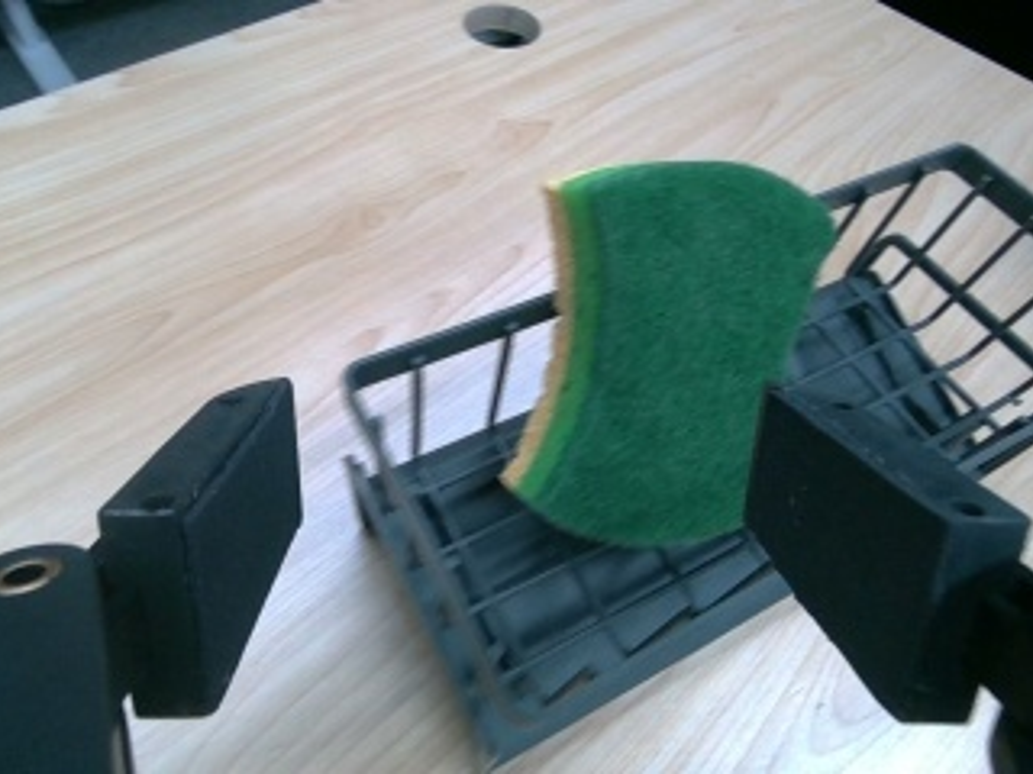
For the shortest reach from an image edge to the green sponge, should the arm enter from the right or left edge? Return JSON.
Answer:
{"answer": "right"}
Does hugging the left side of the frame give more or less clearance from the green sponge than hugging the right side? Return JSON.
Answer:
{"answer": "more"}
